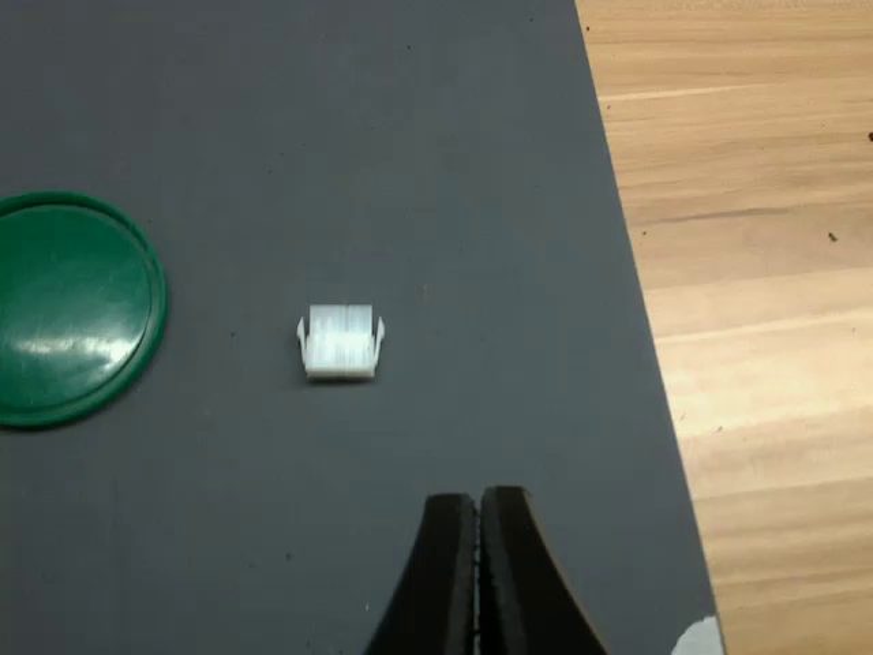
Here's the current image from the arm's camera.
(1) Do you know how wide the terminal at (341, 341) is (centimetres)? Don't use digits.
Solution: Three centimetres.
(2) What's the distance to the lid at (68, 307) from the camera position (centimetres)? Don't use digits.
Solution: Thirty centimetres.
